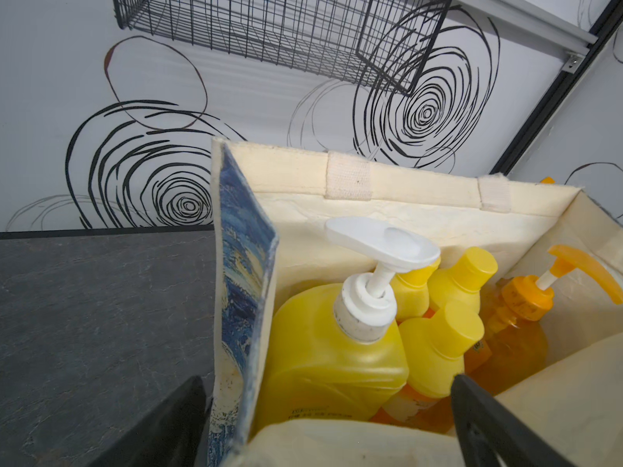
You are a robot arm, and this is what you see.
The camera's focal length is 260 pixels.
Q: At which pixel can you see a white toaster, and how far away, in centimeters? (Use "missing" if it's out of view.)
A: missing
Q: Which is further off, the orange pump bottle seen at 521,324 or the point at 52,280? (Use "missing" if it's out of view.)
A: The point at 52,280.
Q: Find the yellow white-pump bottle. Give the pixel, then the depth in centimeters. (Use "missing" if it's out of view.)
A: 328,352, 15 centimeters
